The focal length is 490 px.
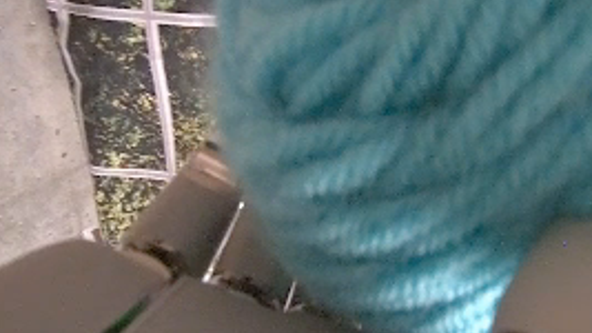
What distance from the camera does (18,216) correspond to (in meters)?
0.740

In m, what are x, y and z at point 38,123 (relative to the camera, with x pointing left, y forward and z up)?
(0.341, 0.757, 0.052)

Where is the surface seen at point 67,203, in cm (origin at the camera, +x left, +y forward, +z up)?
(32.1, 78.9, -5.2)

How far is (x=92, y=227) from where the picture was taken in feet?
2.610

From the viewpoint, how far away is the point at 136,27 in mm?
653

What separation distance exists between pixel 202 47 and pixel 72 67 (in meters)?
0.184

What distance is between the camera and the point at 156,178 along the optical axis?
0.734 m

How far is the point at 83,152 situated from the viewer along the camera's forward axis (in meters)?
0.753

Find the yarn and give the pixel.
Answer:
(499, 32)

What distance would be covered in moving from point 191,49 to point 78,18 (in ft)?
0.469

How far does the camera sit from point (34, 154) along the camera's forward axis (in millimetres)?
753

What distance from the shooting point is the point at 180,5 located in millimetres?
631

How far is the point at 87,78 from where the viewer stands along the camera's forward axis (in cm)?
70.2

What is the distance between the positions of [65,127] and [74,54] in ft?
0.334
